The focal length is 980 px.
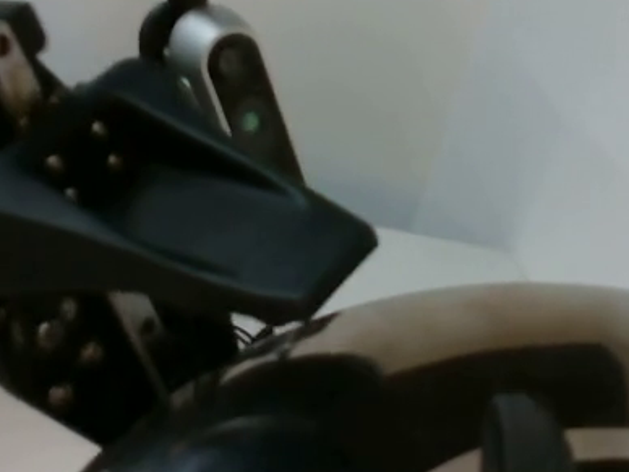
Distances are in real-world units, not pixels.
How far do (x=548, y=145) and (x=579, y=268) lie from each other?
0.153 m

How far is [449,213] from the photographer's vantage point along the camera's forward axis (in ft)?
4.286

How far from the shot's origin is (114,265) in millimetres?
179

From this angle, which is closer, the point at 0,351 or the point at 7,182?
the point at 7,182

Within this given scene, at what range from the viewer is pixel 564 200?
1.031 meters

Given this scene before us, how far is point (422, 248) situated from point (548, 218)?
6.48 inches

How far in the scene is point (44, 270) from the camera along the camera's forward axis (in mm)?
187

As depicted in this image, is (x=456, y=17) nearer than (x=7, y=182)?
No

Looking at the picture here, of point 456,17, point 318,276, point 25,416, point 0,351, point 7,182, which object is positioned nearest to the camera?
point 318,276

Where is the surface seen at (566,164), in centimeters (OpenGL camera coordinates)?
(26.3, 7.5, -103.2)

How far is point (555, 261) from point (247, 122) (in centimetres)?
81.8

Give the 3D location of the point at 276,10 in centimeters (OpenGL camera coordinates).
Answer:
(-4.9, 29.3, -126.8)

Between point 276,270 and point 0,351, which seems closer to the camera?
point 276,270

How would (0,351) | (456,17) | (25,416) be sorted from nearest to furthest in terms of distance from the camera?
1. (0,351)
2. (25,416)
3. (456,17)

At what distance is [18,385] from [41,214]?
5.9 cm

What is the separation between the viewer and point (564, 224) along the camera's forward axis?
1028 mm

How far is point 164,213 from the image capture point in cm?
18.9

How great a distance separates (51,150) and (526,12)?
3.333 ft

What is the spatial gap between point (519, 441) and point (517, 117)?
3.523 feet

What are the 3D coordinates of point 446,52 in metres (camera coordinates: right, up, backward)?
(0.174, 0.242, -1.294)

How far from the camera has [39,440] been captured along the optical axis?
0.683 m

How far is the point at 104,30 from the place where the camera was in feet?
4.136

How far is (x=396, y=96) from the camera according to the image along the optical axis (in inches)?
52.16
